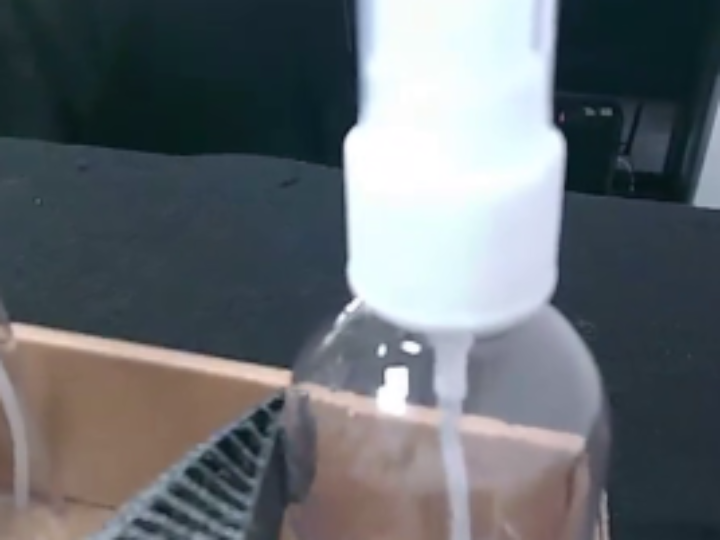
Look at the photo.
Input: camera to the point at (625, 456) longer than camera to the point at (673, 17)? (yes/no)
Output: No.
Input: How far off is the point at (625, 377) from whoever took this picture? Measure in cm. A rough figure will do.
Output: About 21 centimeters.
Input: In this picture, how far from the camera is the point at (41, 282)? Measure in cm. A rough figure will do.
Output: About 25 centimeters.
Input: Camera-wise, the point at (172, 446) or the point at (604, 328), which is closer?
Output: The point at (172, 446).
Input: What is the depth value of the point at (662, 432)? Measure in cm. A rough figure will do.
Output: About 19 centimeters.
